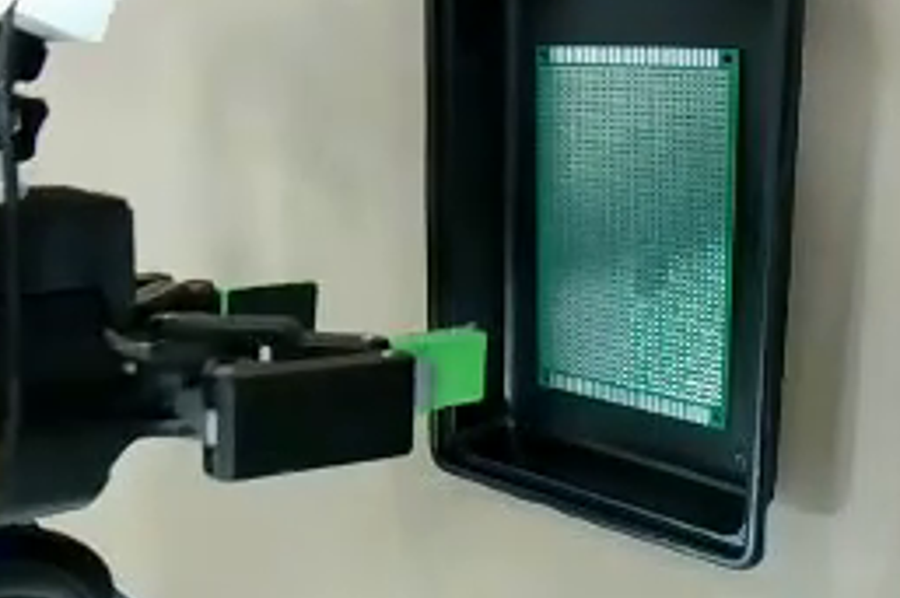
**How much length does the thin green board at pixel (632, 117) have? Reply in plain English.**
My estimate is 11.9 centimeters.

